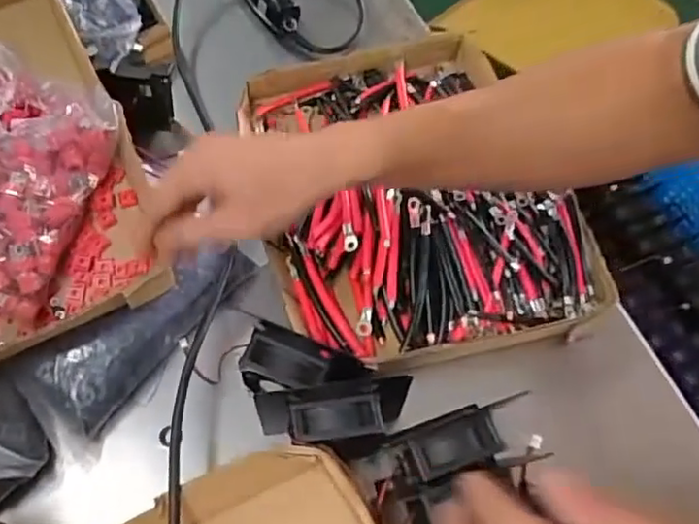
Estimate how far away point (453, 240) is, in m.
0.51
